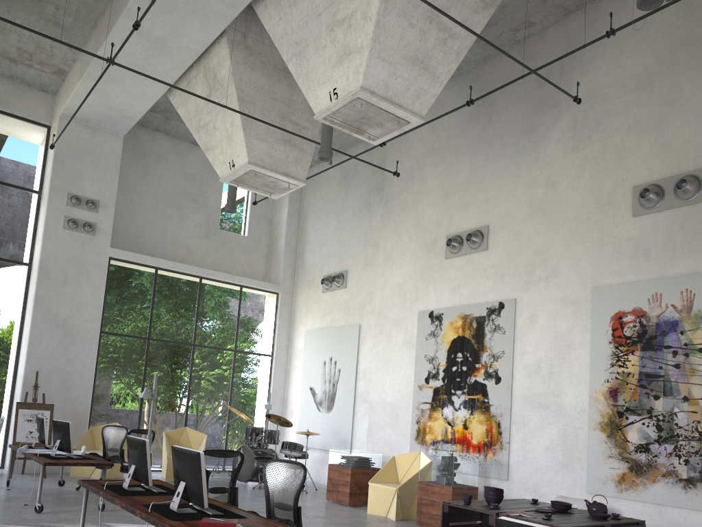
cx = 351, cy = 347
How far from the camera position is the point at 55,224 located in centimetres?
1317

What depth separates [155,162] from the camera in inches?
607

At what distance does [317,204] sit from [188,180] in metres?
3.46

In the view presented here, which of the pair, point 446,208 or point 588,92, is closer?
point 588,92

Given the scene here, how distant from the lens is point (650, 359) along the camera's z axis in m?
8.21

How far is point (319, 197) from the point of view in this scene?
16.4 meters

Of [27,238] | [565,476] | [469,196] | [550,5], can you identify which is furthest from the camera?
[27,238]

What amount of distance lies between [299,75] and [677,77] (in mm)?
5352

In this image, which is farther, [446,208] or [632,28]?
[446,208]

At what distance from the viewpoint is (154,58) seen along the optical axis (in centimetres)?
1088

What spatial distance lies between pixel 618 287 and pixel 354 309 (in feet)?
22.7

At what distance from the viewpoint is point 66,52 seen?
40.1 feet

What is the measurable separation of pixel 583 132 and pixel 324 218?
7.88 m

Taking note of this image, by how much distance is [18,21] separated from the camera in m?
11.3

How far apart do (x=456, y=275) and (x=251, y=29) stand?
5641mm

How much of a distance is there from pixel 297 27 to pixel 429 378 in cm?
635

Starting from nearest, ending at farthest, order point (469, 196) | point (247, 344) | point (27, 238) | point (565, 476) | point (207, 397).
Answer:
point (565, 476)
point (469, 196)
point (27, 238)
point (207, 397)
point (247, 344)

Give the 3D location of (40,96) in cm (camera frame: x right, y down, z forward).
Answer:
(-713, -576, 1385)

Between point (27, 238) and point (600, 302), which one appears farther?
point (27, 238)

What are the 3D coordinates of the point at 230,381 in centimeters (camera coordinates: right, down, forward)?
(-692, 193, 3445)

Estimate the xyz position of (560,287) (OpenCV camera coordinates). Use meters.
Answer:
(3.30, -0.94, 9.50)

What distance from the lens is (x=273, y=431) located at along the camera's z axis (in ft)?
43.7

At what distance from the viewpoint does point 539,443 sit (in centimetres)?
944
